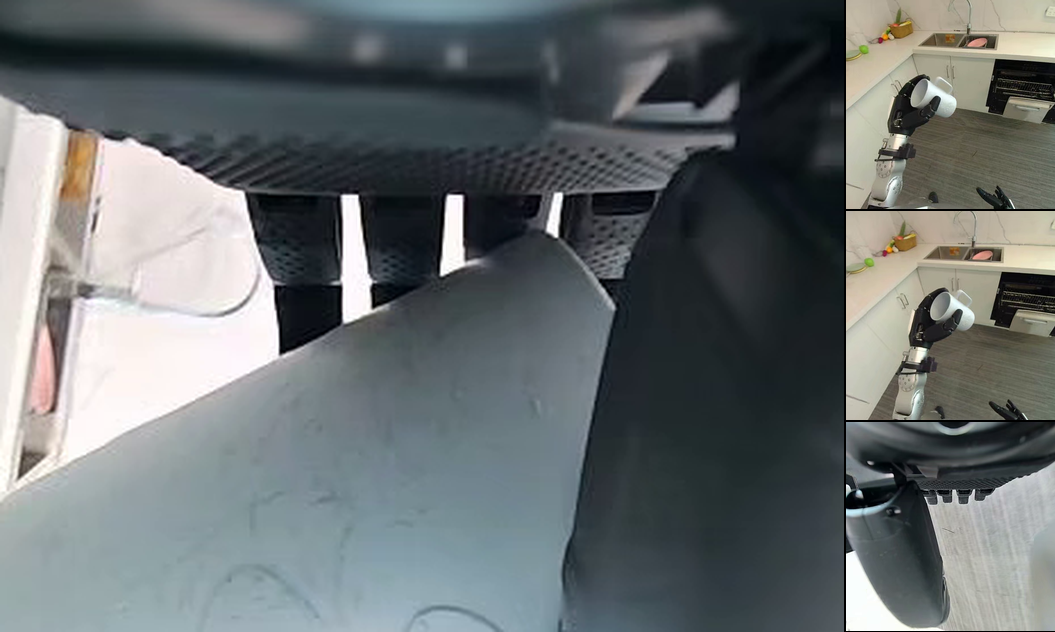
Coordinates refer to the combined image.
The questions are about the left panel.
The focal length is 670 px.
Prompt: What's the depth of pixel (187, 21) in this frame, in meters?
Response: 0.051 meters.

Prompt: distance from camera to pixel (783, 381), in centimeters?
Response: 4.3 centimeters.

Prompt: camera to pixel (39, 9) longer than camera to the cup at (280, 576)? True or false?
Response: False.

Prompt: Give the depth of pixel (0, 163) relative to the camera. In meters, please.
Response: 0.853 meters.

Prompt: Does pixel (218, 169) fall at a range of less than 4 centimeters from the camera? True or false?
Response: False.

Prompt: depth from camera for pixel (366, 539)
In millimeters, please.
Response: 78 millimeters.

